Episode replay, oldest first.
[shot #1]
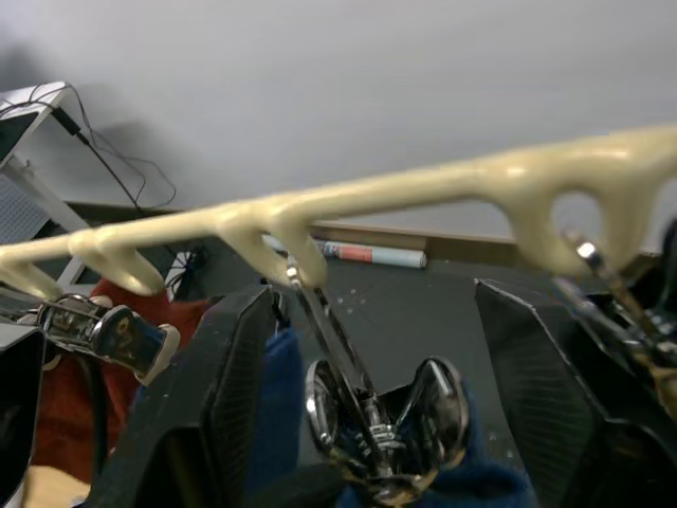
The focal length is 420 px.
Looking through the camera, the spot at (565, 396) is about 6.5 centimetres away.
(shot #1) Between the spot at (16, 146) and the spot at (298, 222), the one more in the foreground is the spot at (298, 222).
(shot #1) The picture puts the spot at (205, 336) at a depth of 7.4 centimetres.
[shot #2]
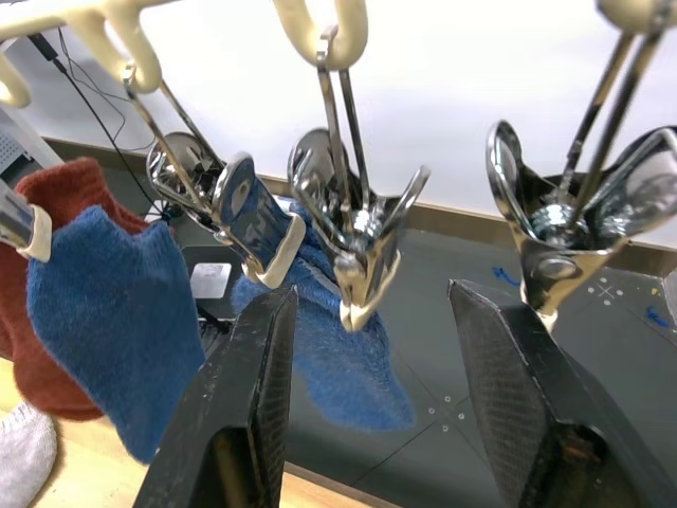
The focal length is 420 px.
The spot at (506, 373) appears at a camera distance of 7.2 centimetres.
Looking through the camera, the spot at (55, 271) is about 15.9 centimetres away.
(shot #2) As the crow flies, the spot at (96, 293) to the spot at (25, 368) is 7.4 centimetres.
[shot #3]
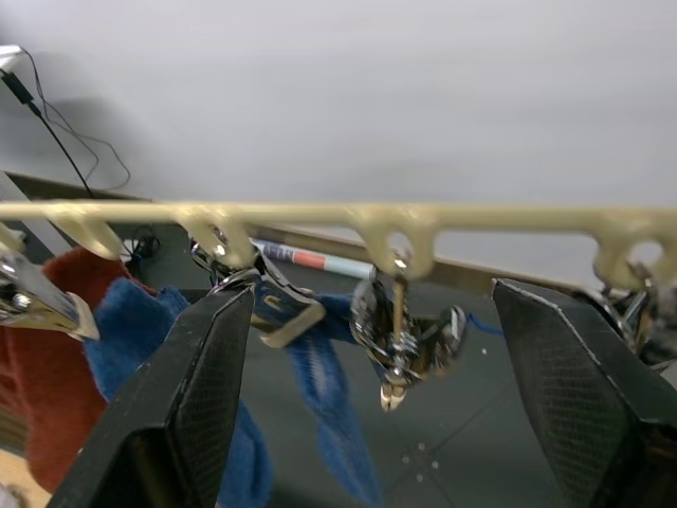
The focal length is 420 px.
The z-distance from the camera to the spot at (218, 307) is 8.4 centimetres.
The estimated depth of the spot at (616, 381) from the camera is 6.2 centimetres.
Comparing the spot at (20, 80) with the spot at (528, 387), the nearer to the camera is the spot at (528, 387).
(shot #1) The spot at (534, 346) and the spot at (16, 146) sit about 110.7 centimetres from each other.
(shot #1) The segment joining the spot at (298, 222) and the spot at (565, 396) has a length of 5.9 centimetres.
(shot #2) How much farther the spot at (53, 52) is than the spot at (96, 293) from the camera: 65.8 centimetres.
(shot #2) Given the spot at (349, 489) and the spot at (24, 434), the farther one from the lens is the spot at (24, 434).
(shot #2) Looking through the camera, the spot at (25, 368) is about 20.5 centimetres away.
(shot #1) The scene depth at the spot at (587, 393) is 6.1 centimetres.
